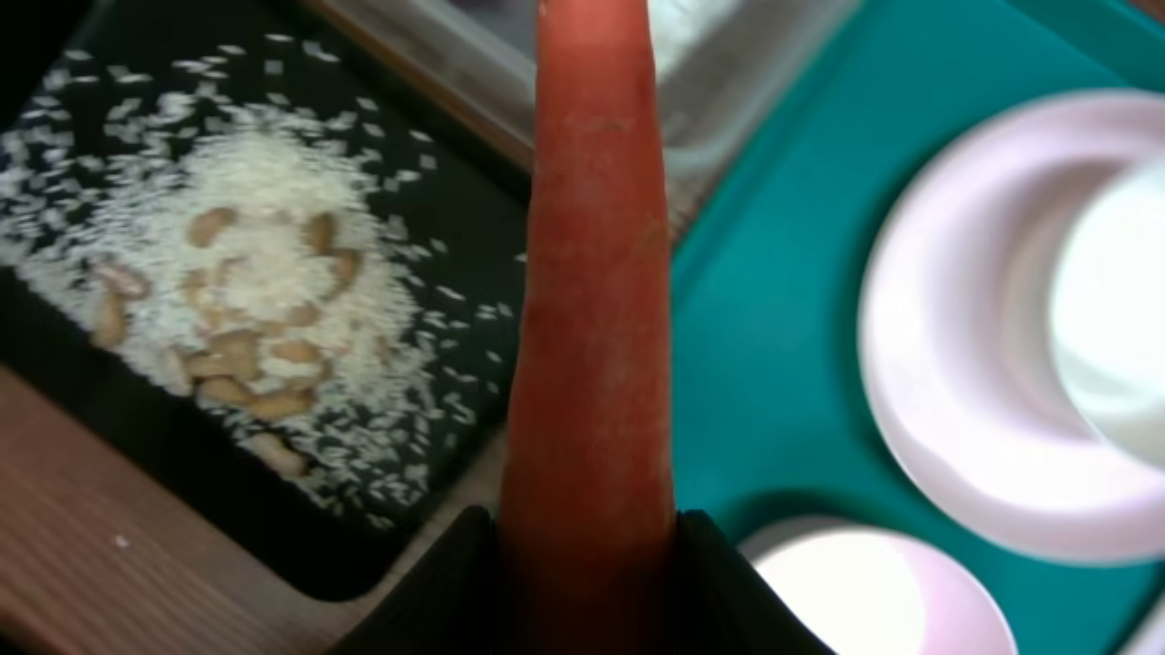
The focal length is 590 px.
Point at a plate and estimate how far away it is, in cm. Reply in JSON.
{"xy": [996, 448], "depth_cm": 25.2}
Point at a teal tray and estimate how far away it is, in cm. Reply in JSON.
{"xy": [932, 62], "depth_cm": 24.9}
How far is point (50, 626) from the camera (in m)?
0.285
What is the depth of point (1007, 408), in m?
0.250
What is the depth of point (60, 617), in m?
0.284
